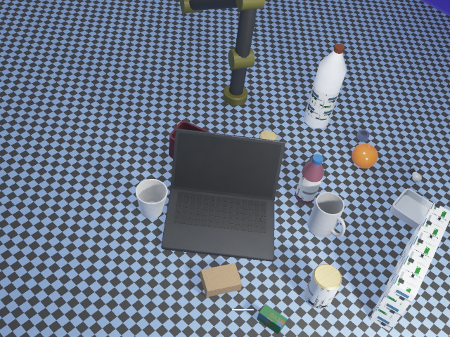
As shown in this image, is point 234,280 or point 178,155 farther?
point 178,155

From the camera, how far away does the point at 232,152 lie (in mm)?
1594

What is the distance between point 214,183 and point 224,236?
169mm

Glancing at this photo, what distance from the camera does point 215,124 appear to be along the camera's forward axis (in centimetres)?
186.4

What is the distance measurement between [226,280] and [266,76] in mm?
890

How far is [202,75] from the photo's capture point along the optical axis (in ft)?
6.635

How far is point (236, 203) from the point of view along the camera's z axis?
164.1 cm

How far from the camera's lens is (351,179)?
1.769 metres

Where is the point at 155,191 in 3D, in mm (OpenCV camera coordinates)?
(-198, 65, 1594)

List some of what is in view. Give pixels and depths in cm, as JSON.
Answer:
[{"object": "box", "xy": [271, 319], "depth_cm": 138.1}, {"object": "mug", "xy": [324, 220], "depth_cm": 155.0}]

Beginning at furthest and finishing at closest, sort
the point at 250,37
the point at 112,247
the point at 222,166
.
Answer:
the point at 250,37 > the point at 222,166 > the point at 112,247

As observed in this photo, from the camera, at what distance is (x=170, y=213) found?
159.2 centimetres

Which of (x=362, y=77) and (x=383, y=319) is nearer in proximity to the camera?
(x=383, y=319)

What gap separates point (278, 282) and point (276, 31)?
1.149 meters

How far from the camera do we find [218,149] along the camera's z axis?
1592 mm

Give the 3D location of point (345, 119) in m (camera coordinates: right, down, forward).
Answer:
(0.422, -0.171, 1.949)

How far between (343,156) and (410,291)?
620 mm

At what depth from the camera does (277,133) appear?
1869mm
